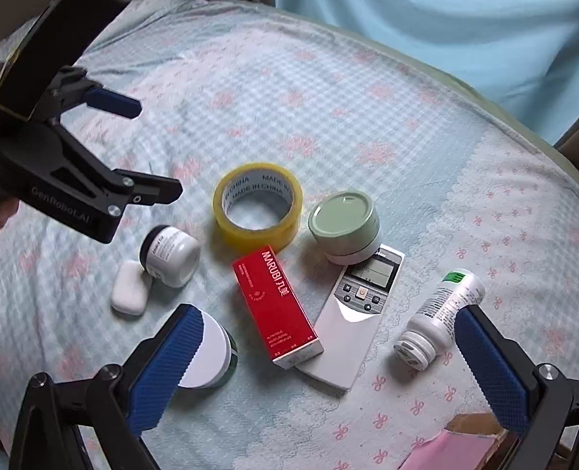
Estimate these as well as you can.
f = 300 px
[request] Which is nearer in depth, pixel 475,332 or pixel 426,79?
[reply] pixel 475,332
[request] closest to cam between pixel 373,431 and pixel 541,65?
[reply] pixel 373,431
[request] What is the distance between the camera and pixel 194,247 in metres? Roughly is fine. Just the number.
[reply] 0.29
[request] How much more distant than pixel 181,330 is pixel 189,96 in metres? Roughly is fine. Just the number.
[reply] 0.35
